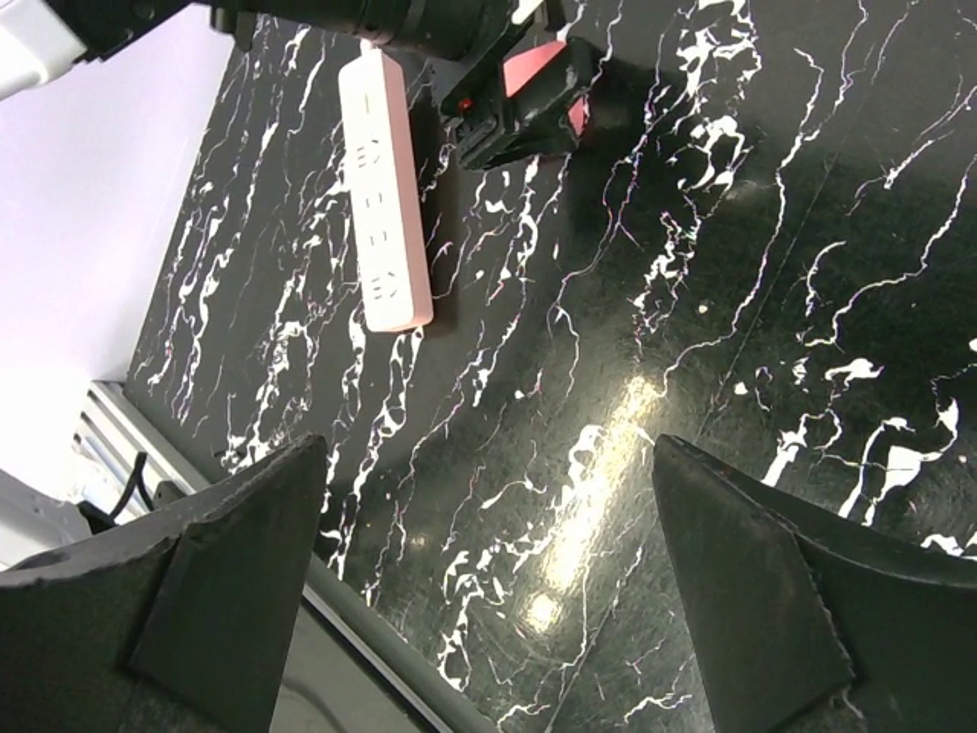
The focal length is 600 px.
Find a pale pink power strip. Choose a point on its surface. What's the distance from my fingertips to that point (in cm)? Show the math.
Where the fingertips would meet: at (487, 451), depth ≈ 14.9 cm
Pale pink power strip: at (382, 179), depth ≈ 42.2 cm
Ahead = object depth − fingertip depth = 42.2 − 14.9 = 27.3 cm
Right of the fingertips ≈ -7.8 cm
Down from the fingertips ≈ -15.6 cm
Distance = √(ahead² + right² + down²) = √(27.3² + (-7.8)² + (-15.6)²) = 32.4 cm
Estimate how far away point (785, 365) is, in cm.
30.6
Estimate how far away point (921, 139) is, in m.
0.283
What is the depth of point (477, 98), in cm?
31.9
